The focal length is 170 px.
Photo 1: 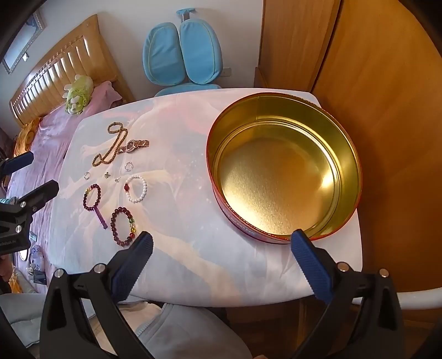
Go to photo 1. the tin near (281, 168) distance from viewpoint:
12.2 inches.
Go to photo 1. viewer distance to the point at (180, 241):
10.8 inches.
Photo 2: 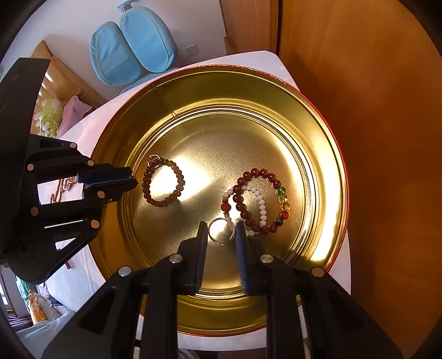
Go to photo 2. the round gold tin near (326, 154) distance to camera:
5.5 inches.
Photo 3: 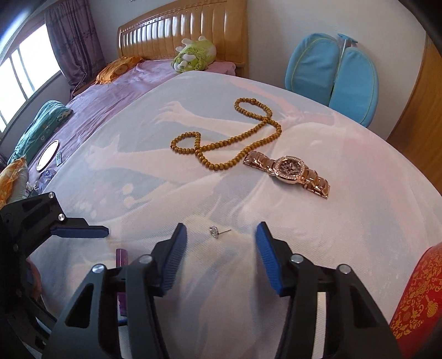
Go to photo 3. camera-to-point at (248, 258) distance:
4.6 inches.
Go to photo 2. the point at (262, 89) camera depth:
6.5 inches.
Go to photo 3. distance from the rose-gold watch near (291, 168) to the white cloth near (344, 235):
3.2 inches.
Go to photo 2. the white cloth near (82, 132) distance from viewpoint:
11.5 inches.
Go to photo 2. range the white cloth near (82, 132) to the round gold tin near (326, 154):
18.7 inches.
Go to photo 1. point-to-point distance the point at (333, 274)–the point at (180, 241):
9.9 inches.
